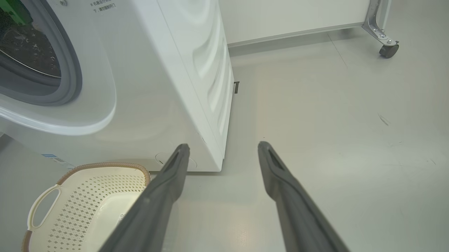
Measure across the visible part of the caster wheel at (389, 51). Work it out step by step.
True span ≈ 6.1 cm
Edge pixels: (379, 52), (396, 51)
Span in pixels = sqrt((396 - 379)^2 + (52 - 51)^2) = 17 px
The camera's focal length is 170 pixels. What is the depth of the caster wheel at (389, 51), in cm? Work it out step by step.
Depth = focal length * true span / span in pixels = 170 * 6.1 / 17 = 61.0 cm
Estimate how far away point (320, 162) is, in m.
0.461
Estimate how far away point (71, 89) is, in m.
0.310
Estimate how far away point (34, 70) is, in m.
0.389
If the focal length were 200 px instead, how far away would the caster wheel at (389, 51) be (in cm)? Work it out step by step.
Depth = focal length * true span / span in pixels = 200 * 6.1 / 17 = 71.8 cm
